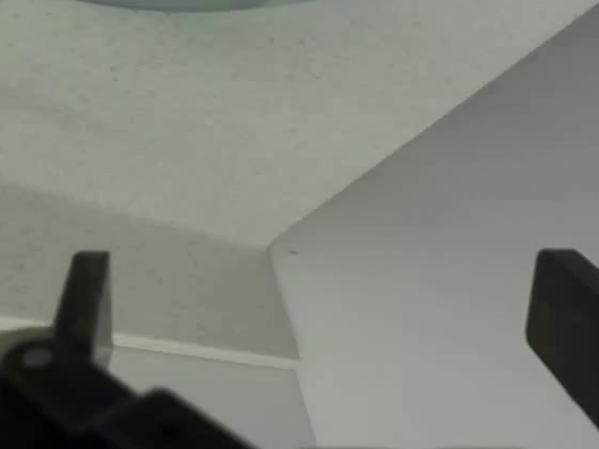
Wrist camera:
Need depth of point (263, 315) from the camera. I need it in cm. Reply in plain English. Point (263, 315) sits 59.0 cm from the camera.
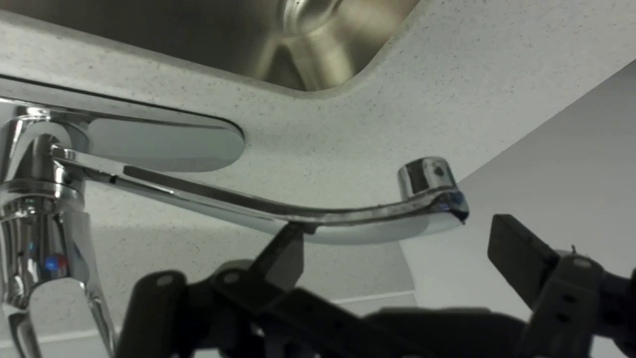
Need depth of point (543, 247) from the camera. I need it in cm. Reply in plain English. Point (543, 247) sits 12.6 cm from the camera.
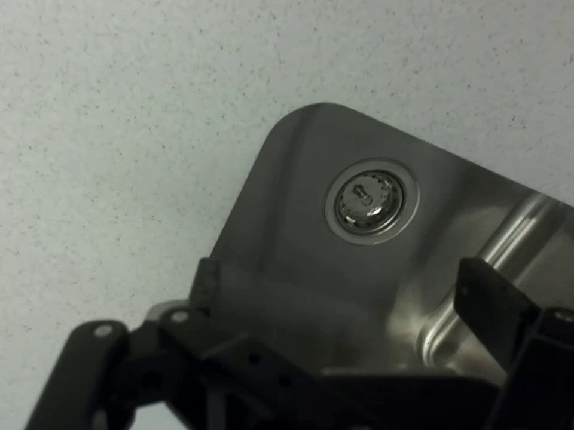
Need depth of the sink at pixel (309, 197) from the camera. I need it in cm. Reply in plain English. The sink at pixel (309, 197) sits 52.4 cm from the camera.
